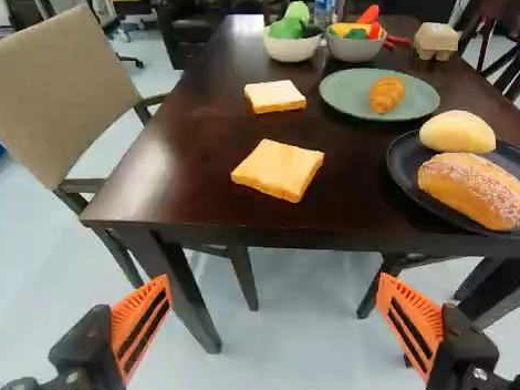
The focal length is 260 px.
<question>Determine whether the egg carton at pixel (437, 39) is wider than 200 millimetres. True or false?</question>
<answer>False.</answer>
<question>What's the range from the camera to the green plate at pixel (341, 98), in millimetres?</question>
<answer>The camera is 584 millimetres from the green plate at pixel (341, 98).</answer>
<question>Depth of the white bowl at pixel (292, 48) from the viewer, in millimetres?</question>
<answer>Around 696 millimetres.</answer>
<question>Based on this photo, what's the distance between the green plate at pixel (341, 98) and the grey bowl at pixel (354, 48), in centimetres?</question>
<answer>It's about 22.6 centimetres.</answer>
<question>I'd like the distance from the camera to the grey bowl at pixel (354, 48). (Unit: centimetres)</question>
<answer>Roughly 69.3 centimetres from the viewpoint.</answer>
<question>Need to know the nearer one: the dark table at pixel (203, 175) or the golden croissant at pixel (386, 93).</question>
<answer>The dark table.</answer>
